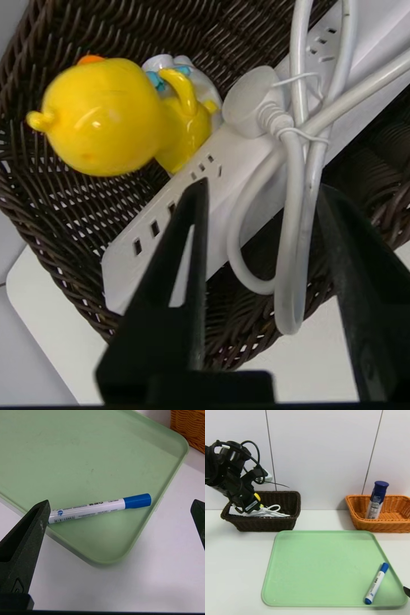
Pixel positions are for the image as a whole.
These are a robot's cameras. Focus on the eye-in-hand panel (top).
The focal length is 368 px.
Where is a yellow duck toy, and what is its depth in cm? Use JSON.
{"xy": [111, 116], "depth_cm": 15.7}
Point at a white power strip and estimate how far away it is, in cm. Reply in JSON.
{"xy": [237, 159], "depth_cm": 16.7}
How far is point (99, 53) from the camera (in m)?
0.21
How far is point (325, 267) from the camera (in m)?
0.15
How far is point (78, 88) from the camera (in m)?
0.15
